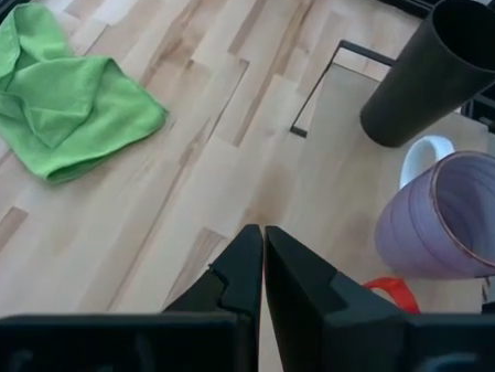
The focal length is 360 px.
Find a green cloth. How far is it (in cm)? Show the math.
Position in the image: (66, 108)
Opposite edges: (11, 147), (97, 57)
Size in pixels = √((97 - 11)² + (147 - 57)²) = 124 px
Actual size ≈ 16.5 cm
Depth = focal length · actual size / size in pixels = 360 · 16.5 / 124 = 47.9 cm
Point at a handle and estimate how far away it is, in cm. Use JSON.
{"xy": [437, 142], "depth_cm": 28.3}
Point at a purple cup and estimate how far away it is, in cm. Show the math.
Position in the image: (437, 231)
Opposite edges: (460, 152), (460, 278)
Size in pixels = 278 - 152 = 126 px
Actual size ≈ 8.9 cm
Depth = focal length · actual size / size in pixels = 360 · 8.9 / 126 = 25.4 cm
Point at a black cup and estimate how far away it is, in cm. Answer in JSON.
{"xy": [443, 48], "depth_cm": 25.5}
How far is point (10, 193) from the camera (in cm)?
44.1
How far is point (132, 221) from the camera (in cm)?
45.2
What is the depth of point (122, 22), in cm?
57.6
